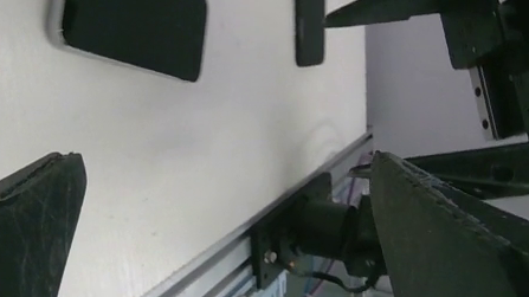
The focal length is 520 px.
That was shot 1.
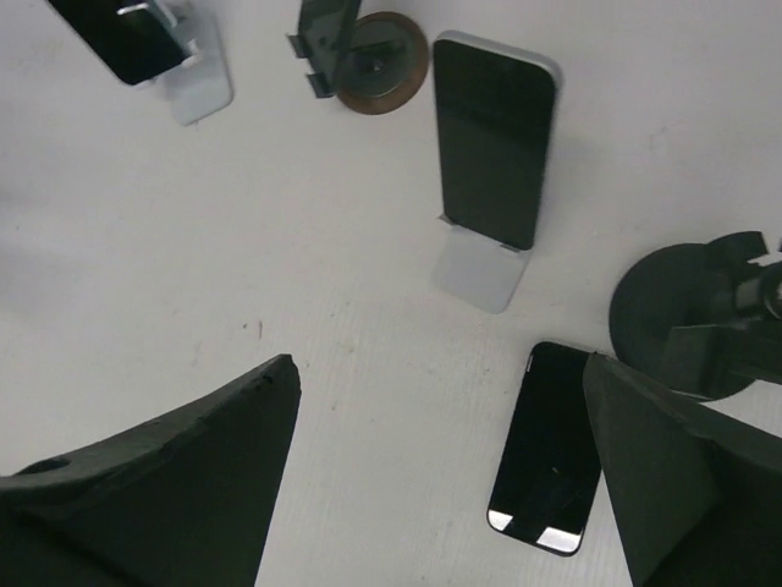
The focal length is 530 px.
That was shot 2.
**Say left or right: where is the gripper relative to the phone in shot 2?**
left

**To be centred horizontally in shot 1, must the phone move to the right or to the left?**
right

